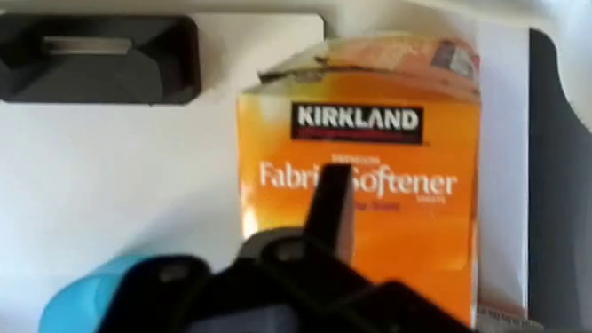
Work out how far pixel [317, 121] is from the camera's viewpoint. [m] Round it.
Approx. 0.28 meters.
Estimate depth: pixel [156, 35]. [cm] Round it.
Approx. 45 centimeters.
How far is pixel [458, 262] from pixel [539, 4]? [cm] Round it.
Approx. 17 centimeters.
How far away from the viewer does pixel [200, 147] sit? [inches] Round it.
Approx. 19 inches.
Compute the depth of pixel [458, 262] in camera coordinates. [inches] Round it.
Approx. 11 inches.
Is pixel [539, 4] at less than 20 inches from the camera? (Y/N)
Y.
